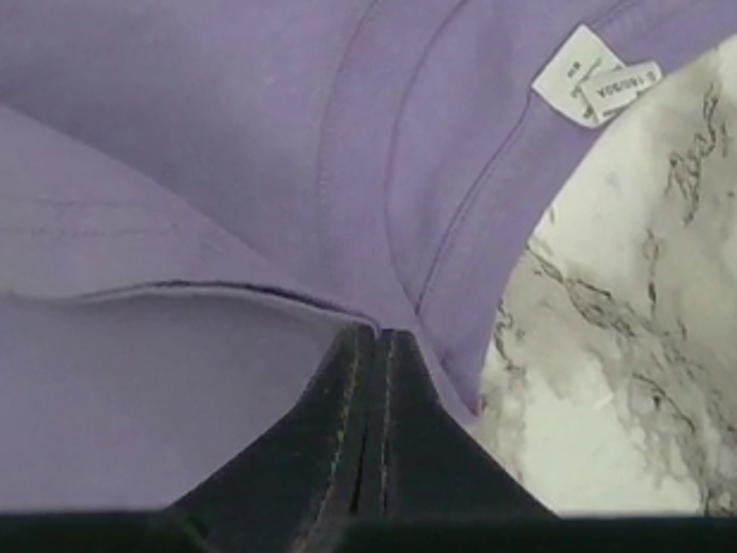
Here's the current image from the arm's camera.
Looking at this photo, what's the depth of the neck label @ (595, 79) (millimetres)?
Answer:
274 mm
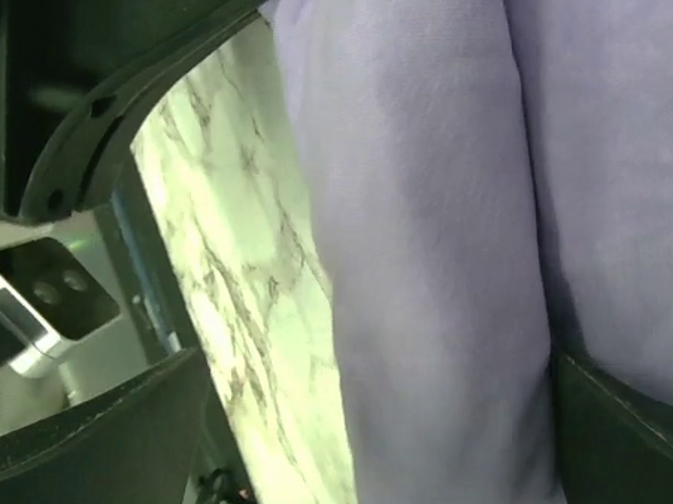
Looking at this photo, what's the depth of the surface at (569, 87) (millimetres)?
Answer:
133 mm
